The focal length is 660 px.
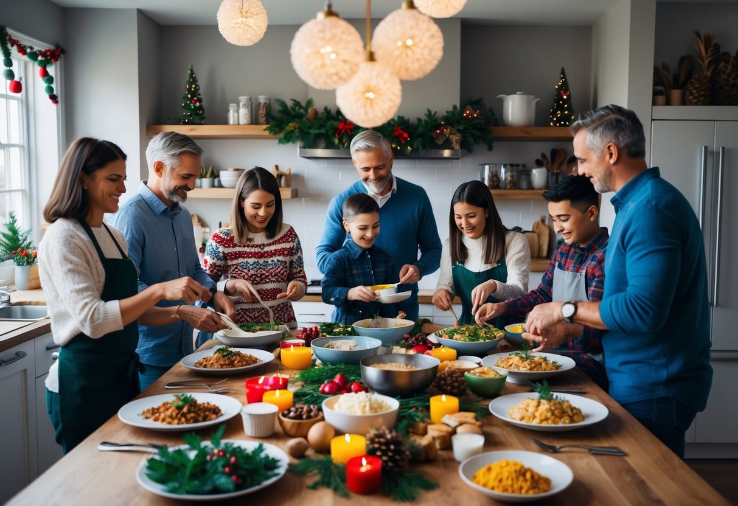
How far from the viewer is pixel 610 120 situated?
6.65ft

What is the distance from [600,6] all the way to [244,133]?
2764mm

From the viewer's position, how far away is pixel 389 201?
11.6 feet

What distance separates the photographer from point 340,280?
10.2 ft

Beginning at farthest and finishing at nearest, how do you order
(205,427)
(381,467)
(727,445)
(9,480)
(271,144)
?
1. (271,144)
2. (727,445)
3. (9,480)
4. (205,427)
5. (381,467)

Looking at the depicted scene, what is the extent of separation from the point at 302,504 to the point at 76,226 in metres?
1.21

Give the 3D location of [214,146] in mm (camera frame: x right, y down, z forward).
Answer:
(-1278, -883, 5418)

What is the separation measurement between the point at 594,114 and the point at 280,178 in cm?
350

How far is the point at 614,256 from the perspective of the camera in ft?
6.57

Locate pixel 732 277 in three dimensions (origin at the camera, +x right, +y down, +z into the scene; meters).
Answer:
(2.40, 0.16, 4.31)

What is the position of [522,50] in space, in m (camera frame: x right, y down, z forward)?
(1.24, -1.63, 5.29)

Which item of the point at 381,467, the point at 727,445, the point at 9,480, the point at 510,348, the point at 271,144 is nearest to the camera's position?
the point at 381,467

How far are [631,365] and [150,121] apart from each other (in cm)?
419

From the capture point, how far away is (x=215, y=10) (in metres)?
4.81

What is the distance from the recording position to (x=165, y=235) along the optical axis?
9.12ft

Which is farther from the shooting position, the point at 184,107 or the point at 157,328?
the point at 184,107

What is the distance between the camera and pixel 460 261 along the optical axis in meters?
3.19

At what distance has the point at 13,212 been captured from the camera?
432cm

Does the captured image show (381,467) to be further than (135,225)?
No

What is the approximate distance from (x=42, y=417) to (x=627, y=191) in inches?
119

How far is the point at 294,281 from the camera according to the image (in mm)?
2938

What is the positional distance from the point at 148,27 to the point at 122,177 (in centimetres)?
339

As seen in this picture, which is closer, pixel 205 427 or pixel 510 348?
pixel 205 427
